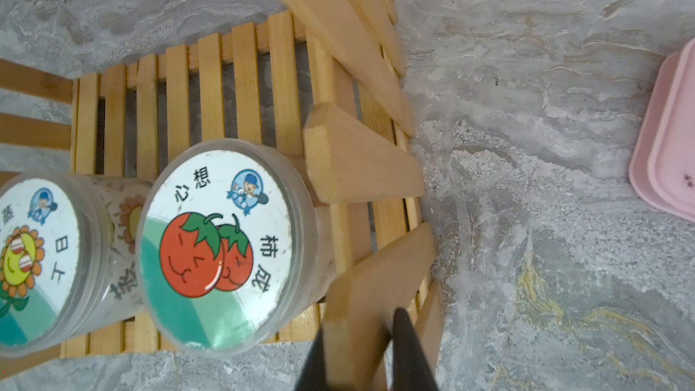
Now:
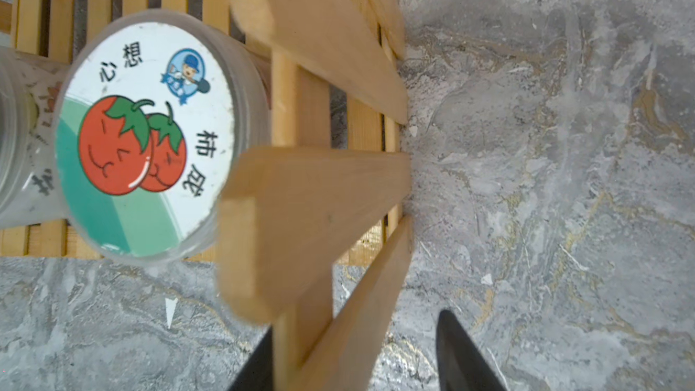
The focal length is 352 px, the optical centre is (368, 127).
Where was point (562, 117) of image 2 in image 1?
[460, 294]
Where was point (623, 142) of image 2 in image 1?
[512, 319]
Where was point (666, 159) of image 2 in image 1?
[550, 335]
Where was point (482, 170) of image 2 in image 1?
hidden
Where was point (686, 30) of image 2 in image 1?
[554, 216]
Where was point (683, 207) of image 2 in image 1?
[568, 382]
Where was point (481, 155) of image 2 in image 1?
hidden
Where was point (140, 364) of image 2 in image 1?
out of view
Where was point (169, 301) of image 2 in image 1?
out of view
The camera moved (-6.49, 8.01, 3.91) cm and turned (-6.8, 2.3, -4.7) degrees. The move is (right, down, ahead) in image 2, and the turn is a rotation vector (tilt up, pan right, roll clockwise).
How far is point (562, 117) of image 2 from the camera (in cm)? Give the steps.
Same point in image 1: (460, 294)
Lens distortion: small, but non-square pixels can throw off triangulation
Depth ≈ 19.2 cm
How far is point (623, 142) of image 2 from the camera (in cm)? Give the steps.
Same point in image 1: (512, 319)
Lens distortion: small, but non-square pixels can throw off triangulation
Depth ≈ 18.5 cm
